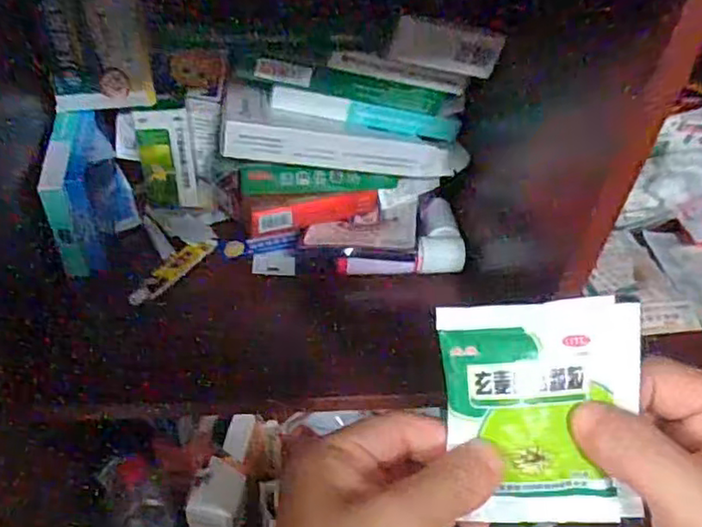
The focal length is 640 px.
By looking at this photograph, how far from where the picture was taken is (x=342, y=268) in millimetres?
593

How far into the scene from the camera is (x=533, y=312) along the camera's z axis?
0.24 meters

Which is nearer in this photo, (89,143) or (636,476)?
(636,476)

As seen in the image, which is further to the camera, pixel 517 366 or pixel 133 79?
pixel 133 79

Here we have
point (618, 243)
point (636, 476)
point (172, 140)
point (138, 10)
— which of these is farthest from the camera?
point (618, 243)

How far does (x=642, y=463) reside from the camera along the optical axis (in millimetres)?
220

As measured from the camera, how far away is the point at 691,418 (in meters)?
0.24

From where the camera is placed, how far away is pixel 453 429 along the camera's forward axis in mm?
243

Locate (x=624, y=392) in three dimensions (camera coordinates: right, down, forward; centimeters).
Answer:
(9.6, 4.7, 23.9)

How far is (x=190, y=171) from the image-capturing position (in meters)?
0.64

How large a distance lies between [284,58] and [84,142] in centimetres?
19.7

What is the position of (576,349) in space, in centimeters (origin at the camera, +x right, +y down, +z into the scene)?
(7.9, 3.1, 23.7)

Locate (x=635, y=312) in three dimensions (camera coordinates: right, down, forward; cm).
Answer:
(9.8, 1.8, 23.6)

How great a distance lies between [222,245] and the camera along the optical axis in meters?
0.61

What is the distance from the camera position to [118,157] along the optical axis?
0.65 meters

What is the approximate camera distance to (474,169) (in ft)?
2.01

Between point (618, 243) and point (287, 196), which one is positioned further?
point (618, 243)

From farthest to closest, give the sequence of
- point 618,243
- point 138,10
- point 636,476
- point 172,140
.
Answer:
point 618,243
point 172,140
point 138,10
point 636,476

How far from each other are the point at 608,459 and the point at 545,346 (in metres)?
0.04

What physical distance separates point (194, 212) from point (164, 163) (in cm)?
5.9

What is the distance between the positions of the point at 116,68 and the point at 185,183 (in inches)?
4.88

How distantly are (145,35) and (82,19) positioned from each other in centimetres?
5.4

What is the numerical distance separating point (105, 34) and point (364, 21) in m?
0.23
